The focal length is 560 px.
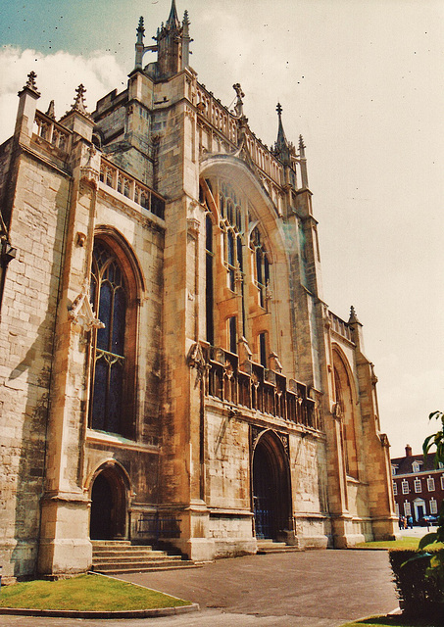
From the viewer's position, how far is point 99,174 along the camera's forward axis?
17156 mm

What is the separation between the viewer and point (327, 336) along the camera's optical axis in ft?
93.0

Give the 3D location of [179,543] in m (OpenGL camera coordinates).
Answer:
(-1.20, -6.53, -15.91)

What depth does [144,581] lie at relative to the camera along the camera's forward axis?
11922mm

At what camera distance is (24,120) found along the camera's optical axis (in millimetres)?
15984

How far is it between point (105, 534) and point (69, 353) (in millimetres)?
5405

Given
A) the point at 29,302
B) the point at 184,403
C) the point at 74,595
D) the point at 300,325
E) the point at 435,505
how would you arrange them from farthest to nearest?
the point at 435,505 > the point at 300,325 > the point at 184,403 > the point at 29,302 > the point at 74,595

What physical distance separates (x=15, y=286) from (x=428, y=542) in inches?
488

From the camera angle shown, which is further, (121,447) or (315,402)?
(315,402)

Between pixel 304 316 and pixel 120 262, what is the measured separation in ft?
38.2

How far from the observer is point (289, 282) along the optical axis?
2881 cm

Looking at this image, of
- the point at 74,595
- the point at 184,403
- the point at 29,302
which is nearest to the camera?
the point at 74,595

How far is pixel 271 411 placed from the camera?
2227 centimetres

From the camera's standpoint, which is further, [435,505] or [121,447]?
[435,505]

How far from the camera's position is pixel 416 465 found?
74375 millimetres

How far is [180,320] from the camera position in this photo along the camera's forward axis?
18.6m

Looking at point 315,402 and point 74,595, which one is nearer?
point 74,595

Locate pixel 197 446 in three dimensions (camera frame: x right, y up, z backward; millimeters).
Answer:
(-750, -4065, -17141)

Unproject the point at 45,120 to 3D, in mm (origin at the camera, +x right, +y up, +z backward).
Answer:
(-5297, 5812, -16812)

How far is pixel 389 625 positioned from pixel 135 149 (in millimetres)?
18304

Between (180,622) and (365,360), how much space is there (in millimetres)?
25857

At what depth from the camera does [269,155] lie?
3134 cm

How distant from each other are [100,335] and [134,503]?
522 centimetres
